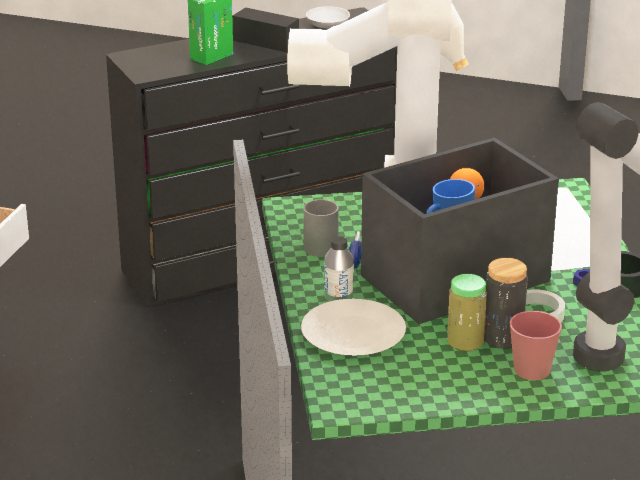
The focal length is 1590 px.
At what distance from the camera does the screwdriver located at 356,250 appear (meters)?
The camera is 3.07m from the screwdriver located at 356,250.
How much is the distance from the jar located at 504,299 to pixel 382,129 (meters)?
It comes to 1.61m.
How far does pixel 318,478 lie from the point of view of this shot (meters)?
About 3.60m from the camera.
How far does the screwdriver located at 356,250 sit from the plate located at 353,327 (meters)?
About 0.24m.
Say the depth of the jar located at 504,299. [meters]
The jar located at 504,299 sits about 2.76m away.
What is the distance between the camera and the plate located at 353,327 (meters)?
Estimated at 2.87m.
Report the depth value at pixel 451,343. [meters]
2.81m or so.
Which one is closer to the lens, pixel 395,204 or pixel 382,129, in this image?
Pixel 395,204 is closest.
